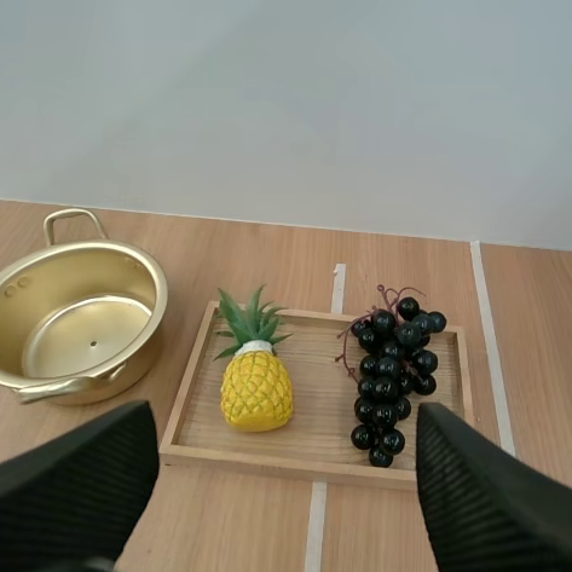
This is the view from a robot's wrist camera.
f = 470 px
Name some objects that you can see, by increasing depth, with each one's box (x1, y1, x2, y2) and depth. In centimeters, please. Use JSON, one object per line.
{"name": "yellow toy pineapple", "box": [216, 287, 294, 432], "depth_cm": 37.4}
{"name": "wooden tray", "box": [160, 302, 473, 490], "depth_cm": 40.6}
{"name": "black grape bunch", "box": [336, 284, 446, 468], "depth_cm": 40.9}

